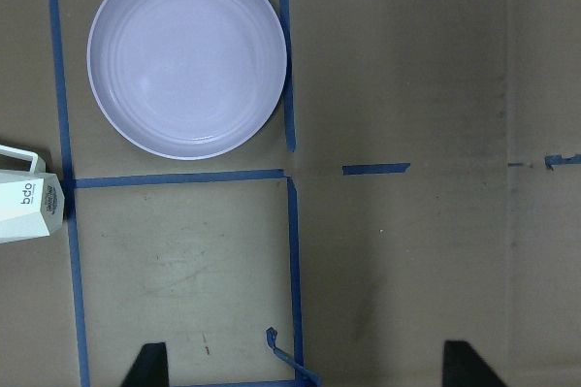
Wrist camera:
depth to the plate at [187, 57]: 470 mm.
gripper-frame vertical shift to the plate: Up: 157 mm.
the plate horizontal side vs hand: Left.
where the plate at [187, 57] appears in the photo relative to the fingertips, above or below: Above.
